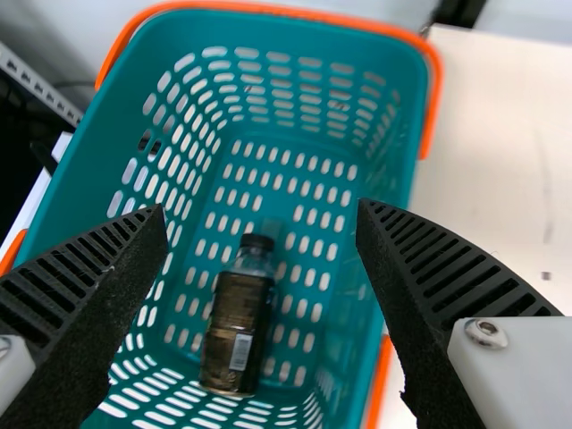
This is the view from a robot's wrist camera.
the coffee bottle len:
7 in
